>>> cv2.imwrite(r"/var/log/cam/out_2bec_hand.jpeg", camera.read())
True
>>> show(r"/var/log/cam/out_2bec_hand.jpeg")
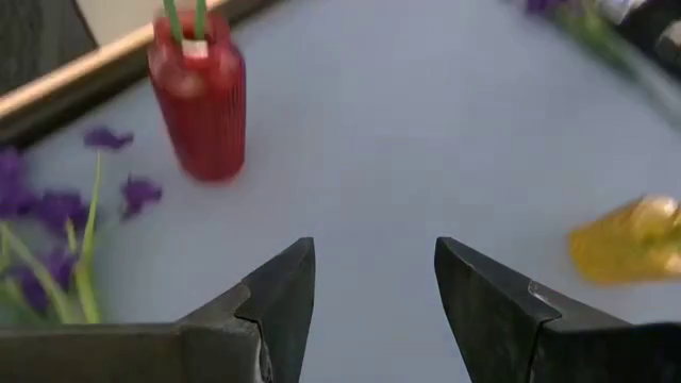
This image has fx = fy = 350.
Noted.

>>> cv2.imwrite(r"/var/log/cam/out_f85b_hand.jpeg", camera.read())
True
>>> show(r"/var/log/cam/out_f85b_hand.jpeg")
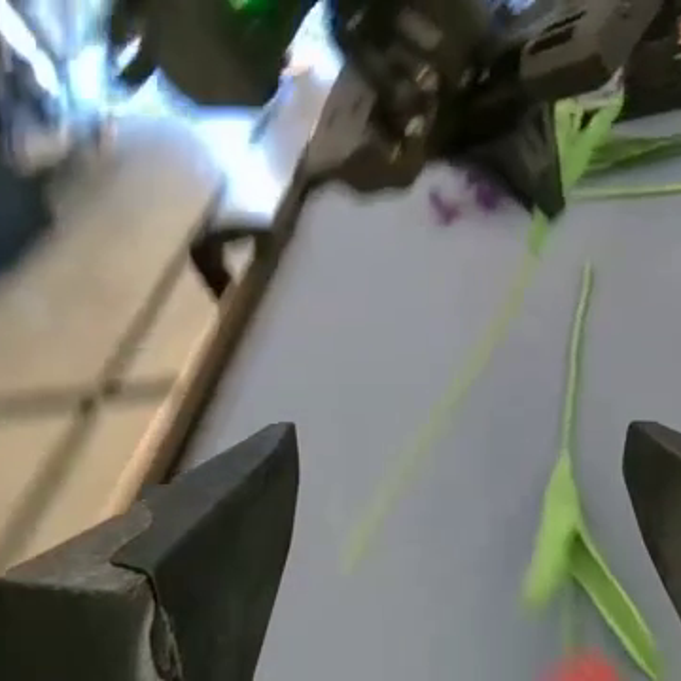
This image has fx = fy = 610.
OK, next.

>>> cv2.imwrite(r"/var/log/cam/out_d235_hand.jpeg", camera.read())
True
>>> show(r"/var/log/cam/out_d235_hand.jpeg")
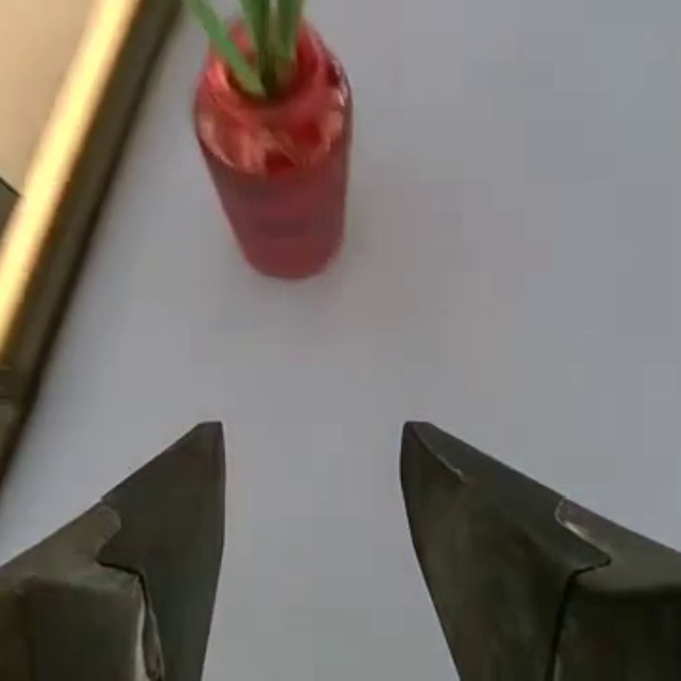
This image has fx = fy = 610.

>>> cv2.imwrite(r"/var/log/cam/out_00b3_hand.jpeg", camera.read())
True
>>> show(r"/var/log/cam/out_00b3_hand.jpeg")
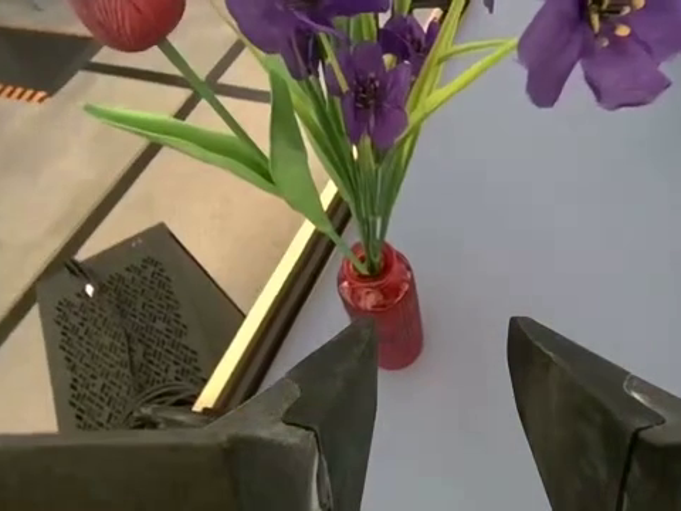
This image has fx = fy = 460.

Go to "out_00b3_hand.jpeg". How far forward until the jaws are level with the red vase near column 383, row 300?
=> 0.177 meters
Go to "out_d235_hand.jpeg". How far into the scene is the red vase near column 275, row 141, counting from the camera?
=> 0.185 meters
